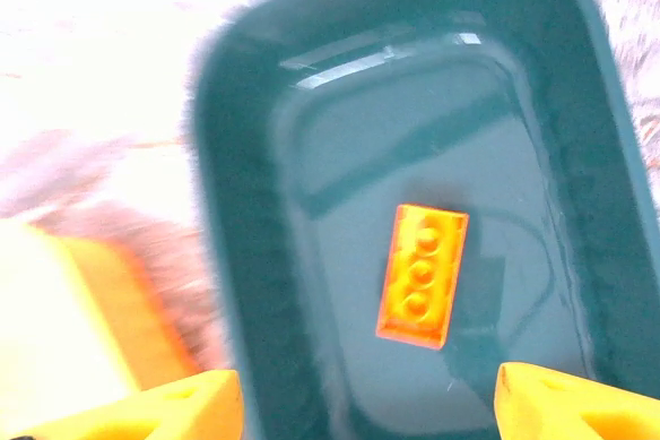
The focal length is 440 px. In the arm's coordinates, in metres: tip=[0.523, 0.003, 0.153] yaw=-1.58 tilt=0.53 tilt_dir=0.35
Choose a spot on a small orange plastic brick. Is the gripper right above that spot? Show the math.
Small orange plastic brick: at (427, 239)
Going straight down, the gripper lands at: (418, 303)
Gap right in the image ≈ 0.005 m
Gap up in the image ≈ 0.032 m
Image right, in the arm's axes = (cos(yaw), sin(yaw)) = (cos(-1.58), sin(-1.58)) = (-0.009, -1.000)
Image up, in the arm's axes = (-sin(yaw), cos(yaw)) = (1.000, -0.009)
Move = gap right · image right + gap up · image up = 0.005 · (-0.009, -1.000) + 0.032 · (1.000, -0.009) = (0.032, -0.005) m
Goal = tip + move = (0.523, 0.003) + (0.032, -0.005) = (0.555, -0.002) m
Length of the move = √(0.032² + (-0.005)²) = 0.032 m
Lined up (within 0.02 m)? 0.032 ≥ 0.02, so no
